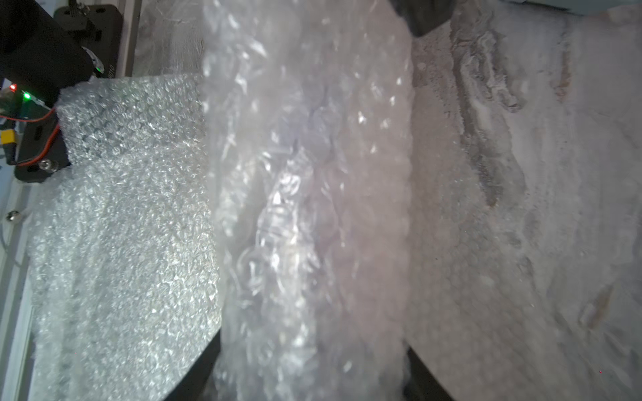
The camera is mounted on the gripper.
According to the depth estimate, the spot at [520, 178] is 0.220 m from the camera.
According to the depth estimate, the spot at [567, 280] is 0.195 m from the camera.
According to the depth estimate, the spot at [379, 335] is 0.061 m from the camera.
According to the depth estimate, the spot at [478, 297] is 0.190 m from the camera.
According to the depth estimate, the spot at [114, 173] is 0.212 m from the camera.
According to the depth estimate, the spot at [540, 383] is 0.175 m from the camera.
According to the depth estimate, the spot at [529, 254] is 0.201 m from the camera.
